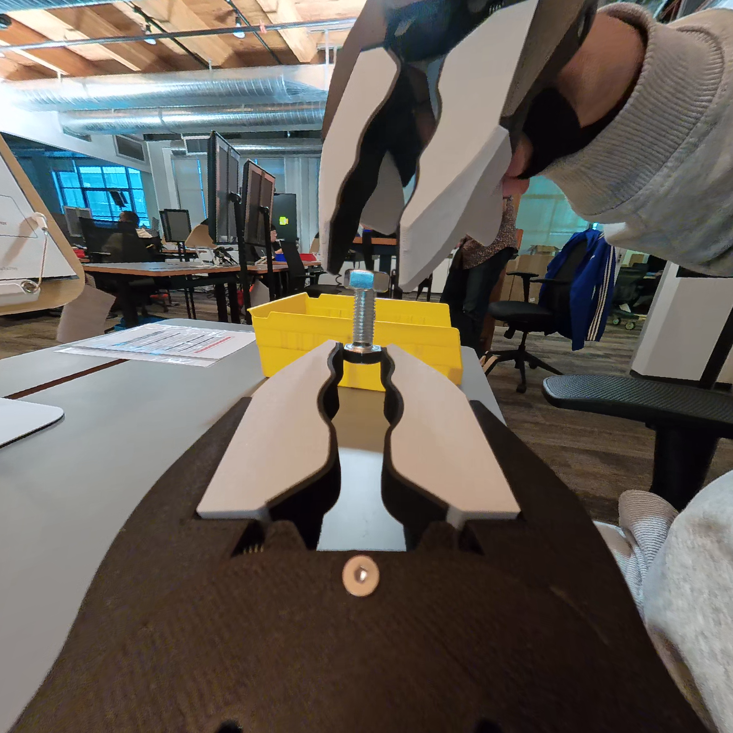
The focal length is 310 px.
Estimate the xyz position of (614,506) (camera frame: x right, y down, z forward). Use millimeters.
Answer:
(1018, 572, 1261)

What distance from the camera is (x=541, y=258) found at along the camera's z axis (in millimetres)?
3889

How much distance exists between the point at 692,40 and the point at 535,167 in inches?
3.81

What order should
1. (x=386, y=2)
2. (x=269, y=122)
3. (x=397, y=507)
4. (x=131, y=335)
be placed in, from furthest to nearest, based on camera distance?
1. (x=269, y=122)
2. (x=131, y=335)
3. (x=386, y=2)
4. (x=397, y=507)

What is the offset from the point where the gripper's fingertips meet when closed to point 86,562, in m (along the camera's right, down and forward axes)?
(-0.169, 0.129, 0.043)

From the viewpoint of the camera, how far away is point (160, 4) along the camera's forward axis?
132.33 inches

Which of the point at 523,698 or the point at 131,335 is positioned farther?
the point at 131,335

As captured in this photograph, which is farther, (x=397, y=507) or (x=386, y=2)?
(x=386, y=2)

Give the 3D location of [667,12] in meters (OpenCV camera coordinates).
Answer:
(2.475, -2.908, 2.526)

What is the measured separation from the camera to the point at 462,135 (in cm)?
10.0

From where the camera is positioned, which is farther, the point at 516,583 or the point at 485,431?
the point at 485,431

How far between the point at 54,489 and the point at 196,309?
16.182ft

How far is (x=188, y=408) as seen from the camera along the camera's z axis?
0.370 meters

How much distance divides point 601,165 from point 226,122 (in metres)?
6.417

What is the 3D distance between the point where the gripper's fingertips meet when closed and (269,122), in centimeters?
613.3

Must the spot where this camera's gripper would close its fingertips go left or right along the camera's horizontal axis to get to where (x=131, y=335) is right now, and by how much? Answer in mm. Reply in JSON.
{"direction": "left", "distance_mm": 484}

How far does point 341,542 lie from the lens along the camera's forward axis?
0.685ft

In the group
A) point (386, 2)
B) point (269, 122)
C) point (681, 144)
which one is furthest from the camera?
point (269, 122)

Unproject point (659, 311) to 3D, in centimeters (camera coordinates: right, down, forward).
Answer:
(224.1, -42.0, 235.5)

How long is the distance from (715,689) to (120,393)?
21.90 inches

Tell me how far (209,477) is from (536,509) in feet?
0.234

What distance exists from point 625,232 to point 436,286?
3711 mm

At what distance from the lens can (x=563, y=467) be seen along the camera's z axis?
58.46 inches

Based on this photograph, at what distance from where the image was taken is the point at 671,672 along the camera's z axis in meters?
0.172

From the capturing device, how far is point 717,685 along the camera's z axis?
146 millimetres

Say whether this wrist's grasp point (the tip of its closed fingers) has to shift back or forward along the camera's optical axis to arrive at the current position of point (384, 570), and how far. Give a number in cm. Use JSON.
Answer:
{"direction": "back", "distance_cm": 9.3}

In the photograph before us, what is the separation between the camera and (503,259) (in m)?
1.738
